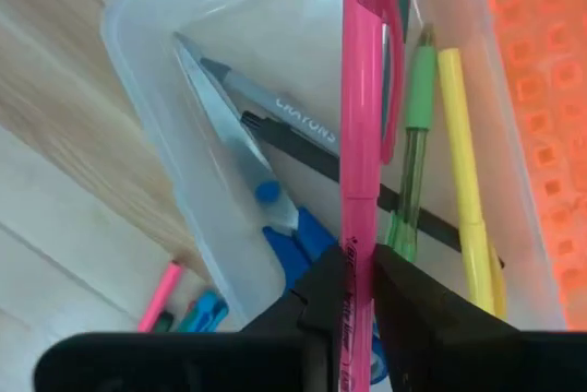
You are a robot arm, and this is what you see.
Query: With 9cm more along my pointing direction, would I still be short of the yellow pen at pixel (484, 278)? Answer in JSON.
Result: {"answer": false}
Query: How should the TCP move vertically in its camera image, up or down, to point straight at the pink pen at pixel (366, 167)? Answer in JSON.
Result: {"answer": "up"}
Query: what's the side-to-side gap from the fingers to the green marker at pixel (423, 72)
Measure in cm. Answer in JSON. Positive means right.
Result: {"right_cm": 3.2}
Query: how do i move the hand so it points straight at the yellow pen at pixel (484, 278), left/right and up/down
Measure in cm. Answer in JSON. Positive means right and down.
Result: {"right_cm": 6.3, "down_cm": 3.5}
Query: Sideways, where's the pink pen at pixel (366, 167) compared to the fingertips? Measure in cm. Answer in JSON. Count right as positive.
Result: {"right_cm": 0.1}
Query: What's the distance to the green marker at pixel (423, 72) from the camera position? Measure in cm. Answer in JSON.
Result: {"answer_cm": 14.8}
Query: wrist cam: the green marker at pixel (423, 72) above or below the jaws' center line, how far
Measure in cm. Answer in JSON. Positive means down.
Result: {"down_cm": -5.3}
